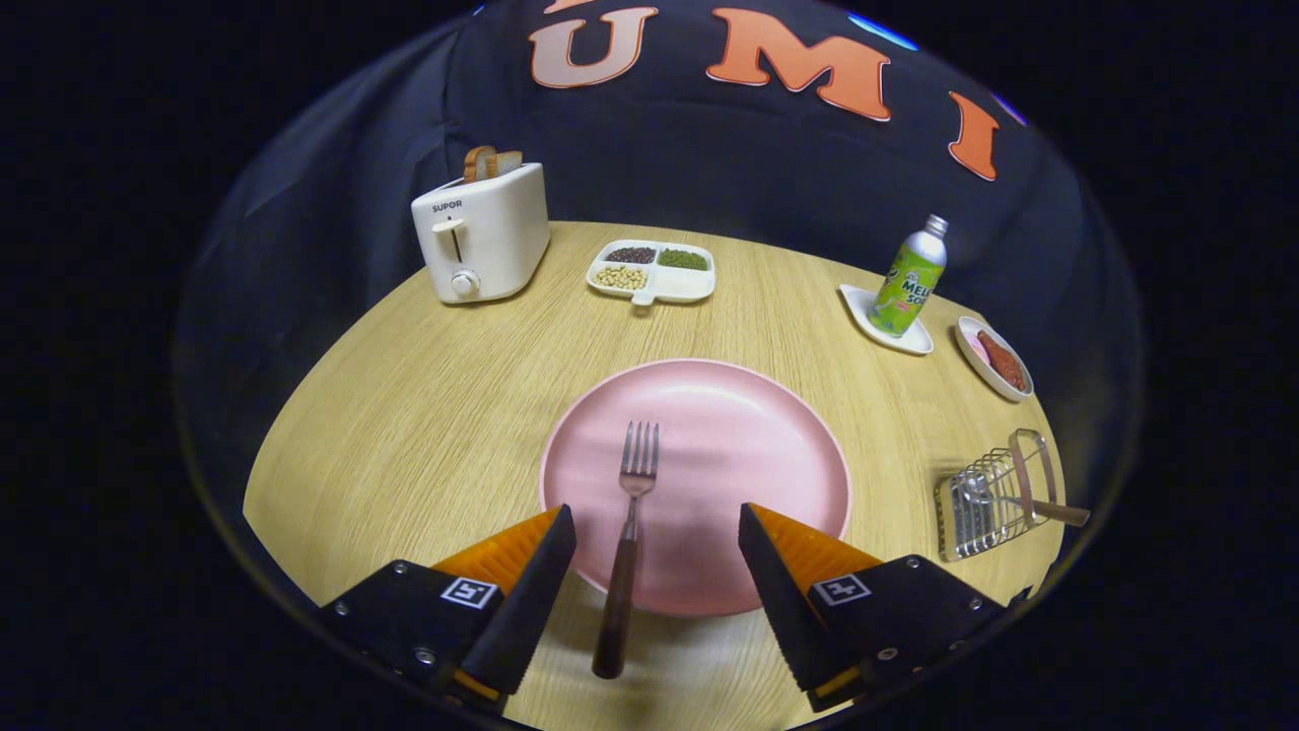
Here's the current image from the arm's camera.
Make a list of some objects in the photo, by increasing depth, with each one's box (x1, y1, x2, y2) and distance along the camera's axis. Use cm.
- pink plate: [541, 359, 850, 617]; 23.4 cm
- bread slice: [464, 145, 496, 183]; 26.5 cm
- green bottle: [867, 215, 948, 337]; 27.1 cm
- white toaster: [411, 162, 550, 304]; 27.4 cm
- white oval dish: [839, 284, 934, 355]; 34.8 cm
- white divided tray: [587, 240, 715, 306]; 37.0 cm

